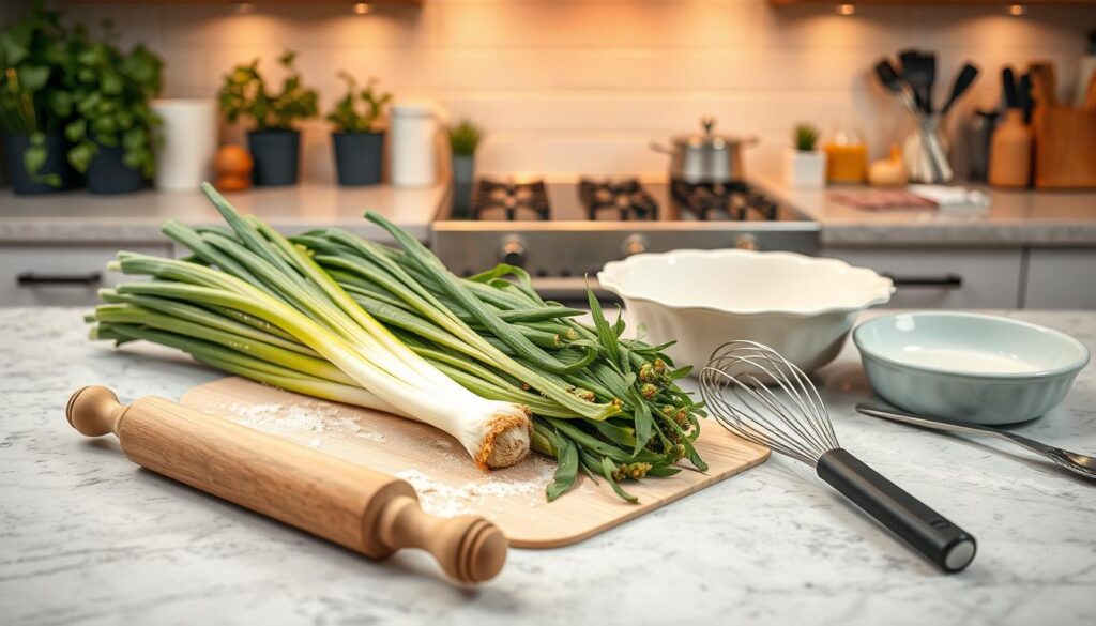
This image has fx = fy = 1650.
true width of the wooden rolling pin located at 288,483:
0.05 meters
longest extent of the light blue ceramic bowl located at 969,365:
0.18 meters
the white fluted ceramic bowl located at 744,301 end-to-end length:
0.25 meters
